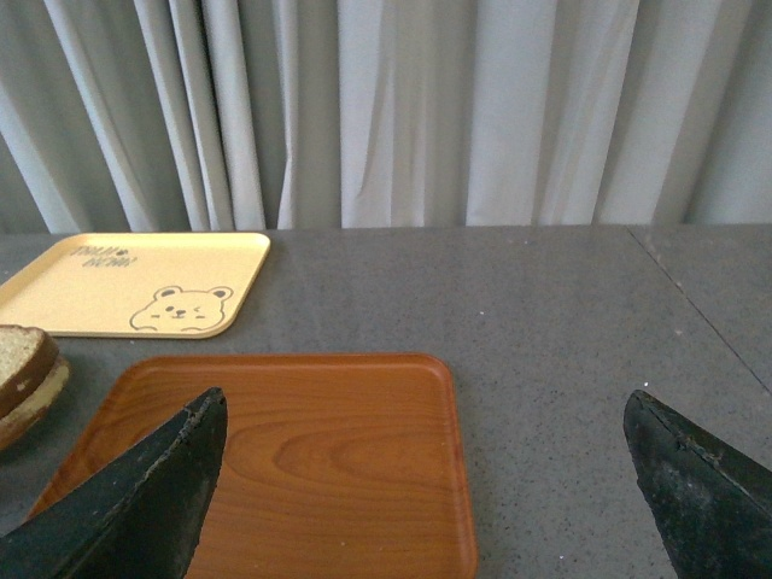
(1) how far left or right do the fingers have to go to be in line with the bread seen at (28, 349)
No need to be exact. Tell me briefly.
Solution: 291 mm to the left.
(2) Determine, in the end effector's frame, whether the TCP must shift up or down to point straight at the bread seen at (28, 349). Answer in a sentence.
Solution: Shift down.
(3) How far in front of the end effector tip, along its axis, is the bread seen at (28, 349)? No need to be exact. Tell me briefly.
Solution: Close to 226 mm.
